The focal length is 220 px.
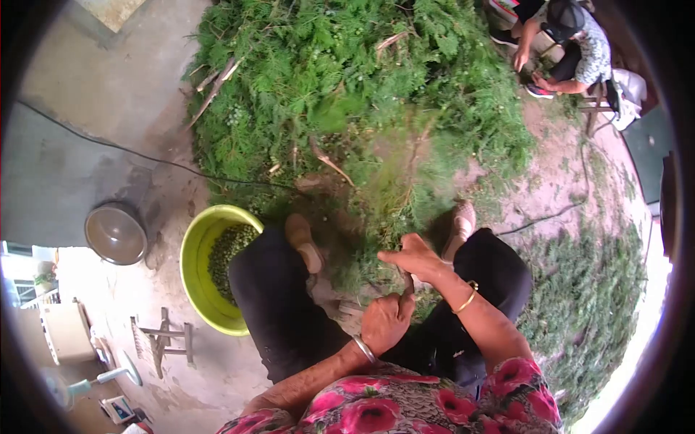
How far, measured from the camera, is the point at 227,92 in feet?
2.34

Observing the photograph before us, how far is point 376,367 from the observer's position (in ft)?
0.99

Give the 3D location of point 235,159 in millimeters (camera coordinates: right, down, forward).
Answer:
(-411, -196, 812)

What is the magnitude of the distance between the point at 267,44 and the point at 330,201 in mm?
602

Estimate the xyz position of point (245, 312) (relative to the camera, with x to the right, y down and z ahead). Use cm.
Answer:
(-17.0, 19.2, 35.3)

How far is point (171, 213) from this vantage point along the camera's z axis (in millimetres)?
955

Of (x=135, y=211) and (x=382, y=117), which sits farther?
(x=135, y=211)

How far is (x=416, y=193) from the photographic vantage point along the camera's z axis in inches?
18.59

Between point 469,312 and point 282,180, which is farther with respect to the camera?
point 282,180

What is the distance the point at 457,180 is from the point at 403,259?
55.0 cm

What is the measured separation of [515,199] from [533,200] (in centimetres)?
10.6

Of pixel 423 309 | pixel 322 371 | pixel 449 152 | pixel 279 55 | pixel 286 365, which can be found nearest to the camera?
pixel 322 371

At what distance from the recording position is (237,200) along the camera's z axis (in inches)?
33.88

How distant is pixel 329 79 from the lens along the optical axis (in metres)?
0.63

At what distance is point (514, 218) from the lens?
685mm

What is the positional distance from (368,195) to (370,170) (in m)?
0.09

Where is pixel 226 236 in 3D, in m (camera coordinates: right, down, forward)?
(-0.459, 0.117, 0.829)

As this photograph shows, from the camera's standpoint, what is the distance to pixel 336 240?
795 mm

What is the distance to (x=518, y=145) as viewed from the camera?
2.206 feet

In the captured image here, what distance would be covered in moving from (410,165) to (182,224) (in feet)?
3.51

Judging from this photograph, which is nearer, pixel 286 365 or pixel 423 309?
pixel 286 365

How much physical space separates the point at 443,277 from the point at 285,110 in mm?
636

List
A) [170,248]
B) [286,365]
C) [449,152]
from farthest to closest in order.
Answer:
1. [170,248]
2. [449,152]
3. [286,365]
